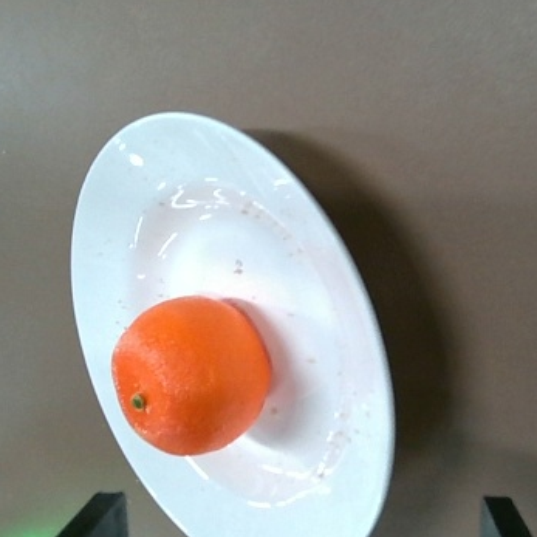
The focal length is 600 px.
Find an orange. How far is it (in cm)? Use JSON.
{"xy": [192, 370], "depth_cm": 25.2}
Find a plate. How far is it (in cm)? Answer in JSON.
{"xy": [188, 211], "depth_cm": 29.0}
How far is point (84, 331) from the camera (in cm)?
34.8
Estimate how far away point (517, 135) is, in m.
0.195
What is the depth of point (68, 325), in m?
0.434
